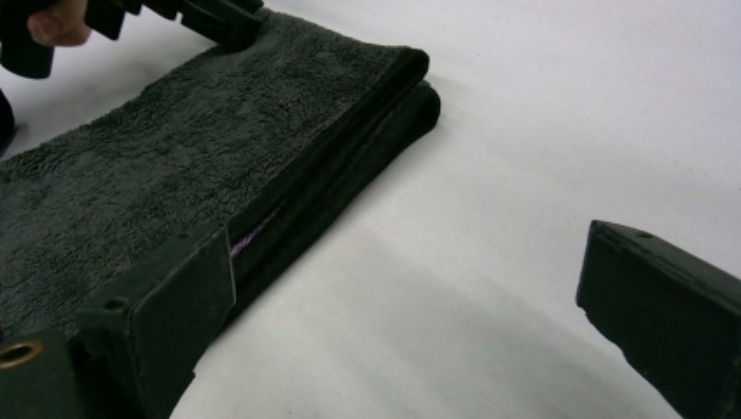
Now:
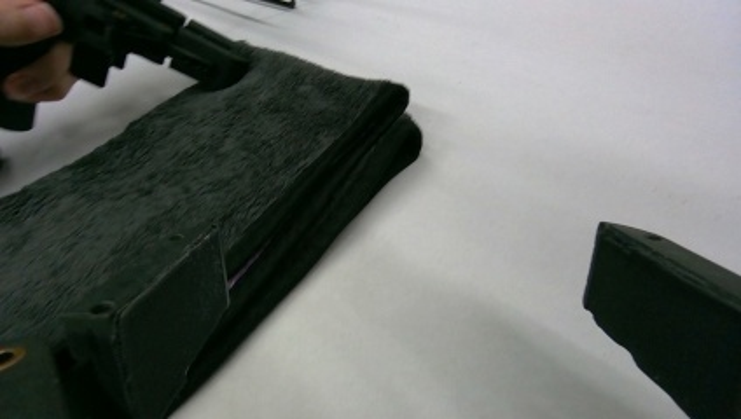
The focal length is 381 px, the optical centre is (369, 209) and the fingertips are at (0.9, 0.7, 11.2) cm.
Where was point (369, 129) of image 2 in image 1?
[387, 95]
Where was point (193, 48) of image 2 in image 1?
[206, 4]
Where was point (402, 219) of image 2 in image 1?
[418, 185]
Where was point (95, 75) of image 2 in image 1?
[107, 27]
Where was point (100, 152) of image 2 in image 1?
[117, 114]
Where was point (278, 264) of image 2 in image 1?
[294, 223]
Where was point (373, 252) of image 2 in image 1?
[387, 216]
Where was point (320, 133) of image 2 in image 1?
[338, 98]
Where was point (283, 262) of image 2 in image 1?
[299, 222]
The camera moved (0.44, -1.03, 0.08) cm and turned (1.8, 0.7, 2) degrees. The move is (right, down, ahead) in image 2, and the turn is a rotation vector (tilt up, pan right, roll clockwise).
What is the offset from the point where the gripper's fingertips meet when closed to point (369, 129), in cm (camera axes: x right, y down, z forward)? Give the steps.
Same point in image 1: (387, 95)
Lens distortion: small
Corrected for the turn = (387, 95) rotated by (-1.8, -0.7, -2) degrees = (378, 107)
Shift in y = 107 - 129 = -22 px
Pixels from centre = 107 - 209 = -102 px
Depth = (focal length · move down - pixels from centre · move ahead) / shift = (381 · (-1.03) - (-102) · 0.08) / (-22) = (-392.43 - (-8.16)) / (-22) = -384.27 / (-22) = 17.5 cm
Right of the camera = (x - centre x) · depth / focal length = (369 - 369) · 17.5 / 381 = 0.0 cm
Down from the camera = (y - centre y) · depth / focal length = (129 - 209) · 17.5 / 381 = -3.7 cm
Offset = (right, down, depth) - fingertips = (0.0, -3.7, 17.5) - (0.9, 0.7, 11.2) = (-0.9, -4.4, 6.3) cm
Is that point where the fingertips would close? no
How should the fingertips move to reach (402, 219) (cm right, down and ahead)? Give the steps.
Same point in image 1: (418, 185)
Lens distortion: small
Corrected for the turn = (418, 185) rotated by (-1.8, -0.7, -2) degrees = (413, 195)
Shift in y = 195 - 219 = -24 px
Pixels from centre = 195 - 209 = -14 px
Depth = (focal length · move down - pixels from centre · move ahead) / shift = (381 · (-1.03) - (-14) · 0.08) / (-24) = (-392.43 - (-1.12)) / (-24) = -391.31 / (-24) = 16.3 cm
Right of the camera = (x - centre x) · depth / focal length = (402 - 369) · 16.3 / 381 = 1.4 cm
Down from the camera = (y - centre y) · depth / focal length = (219 - 209) · 16.3 / 381 = 0.4 cm
Offset = (right, down, depth) - fingertips = (1.4, 0.4, 16.3) - (0.9, 0.7, 11.2) = (0.5, -0.3, 5.1) cm
Is that point where the fingertips would close? no
